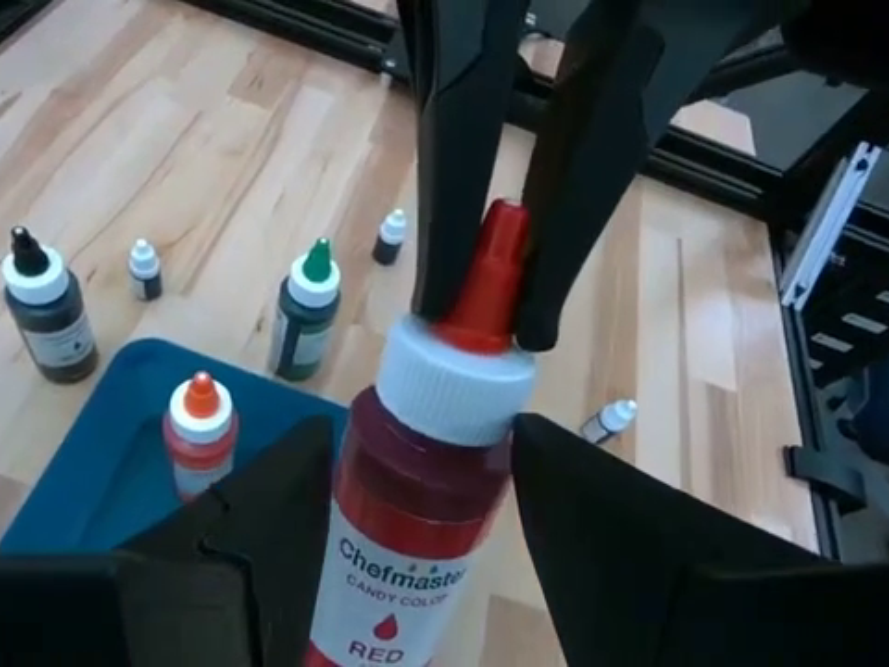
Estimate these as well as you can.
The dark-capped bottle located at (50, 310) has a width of 0.035 m.
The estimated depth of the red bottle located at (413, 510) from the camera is 0.103 m.
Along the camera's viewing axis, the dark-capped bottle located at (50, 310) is 0.301 m out.
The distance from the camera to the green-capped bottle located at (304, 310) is 0.333 m.
